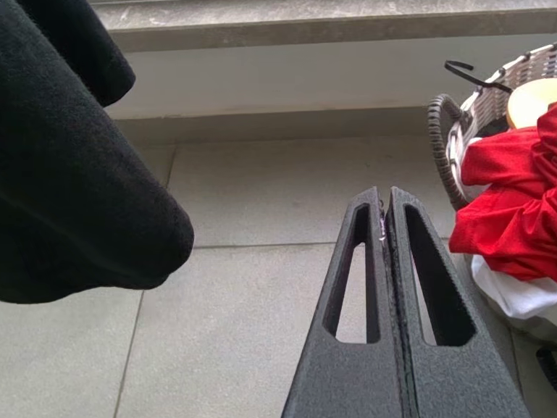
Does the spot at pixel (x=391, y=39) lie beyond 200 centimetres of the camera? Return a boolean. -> false
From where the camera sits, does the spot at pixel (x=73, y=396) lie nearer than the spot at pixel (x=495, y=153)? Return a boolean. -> false
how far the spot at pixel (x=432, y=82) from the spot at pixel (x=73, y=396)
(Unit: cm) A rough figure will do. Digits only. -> 77
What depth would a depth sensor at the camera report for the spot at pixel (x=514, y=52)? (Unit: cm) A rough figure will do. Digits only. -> 73
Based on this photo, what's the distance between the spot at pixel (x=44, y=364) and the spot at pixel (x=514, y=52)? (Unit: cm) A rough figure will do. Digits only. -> 90
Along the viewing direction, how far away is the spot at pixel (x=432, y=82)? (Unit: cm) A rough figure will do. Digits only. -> 80
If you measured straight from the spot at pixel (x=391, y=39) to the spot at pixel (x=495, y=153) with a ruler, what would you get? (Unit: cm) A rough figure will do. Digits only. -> 36
